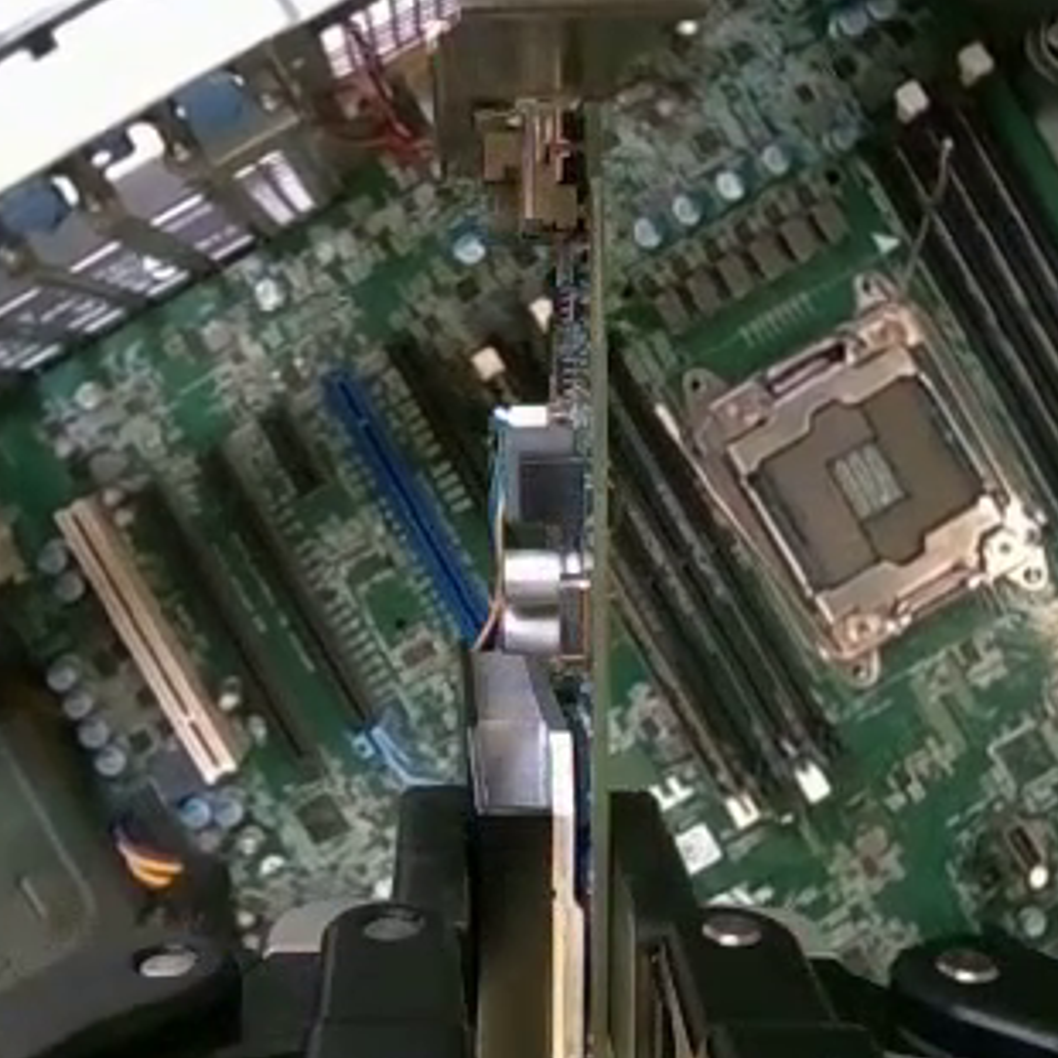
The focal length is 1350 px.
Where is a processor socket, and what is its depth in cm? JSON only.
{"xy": [854, 469], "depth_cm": 37.8}
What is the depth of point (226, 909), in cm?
35.4
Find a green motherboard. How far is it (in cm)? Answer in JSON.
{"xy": [1015, 725], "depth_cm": 38.0}
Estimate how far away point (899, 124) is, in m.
0.37
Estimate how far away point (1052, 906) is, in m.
0.38
